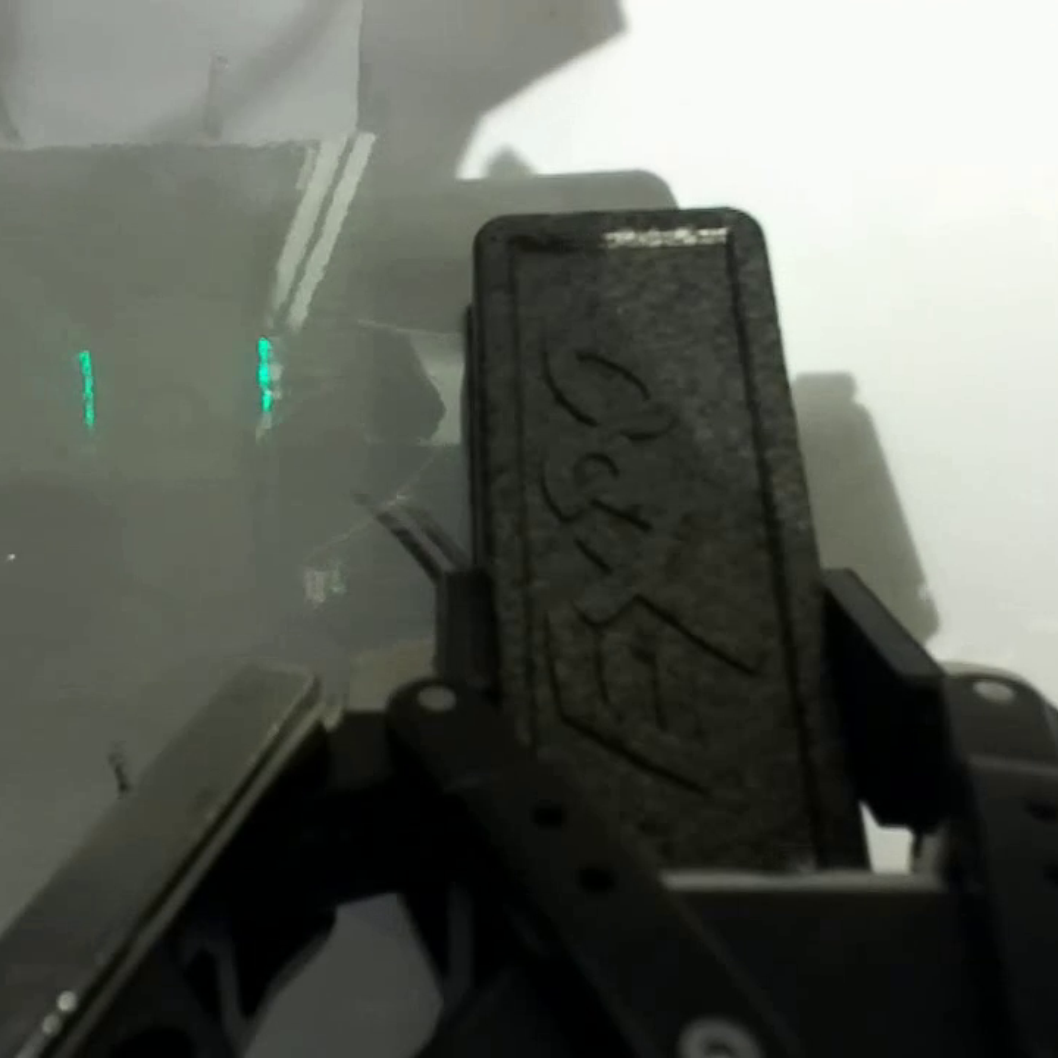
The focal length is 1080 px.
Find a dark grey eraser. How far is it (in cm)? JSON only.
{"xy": [637, 472], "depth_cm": 16.8}
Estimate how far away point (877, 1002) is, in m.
0.082
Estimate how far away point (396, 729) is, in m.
0.118
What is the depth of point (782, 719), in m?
0.153
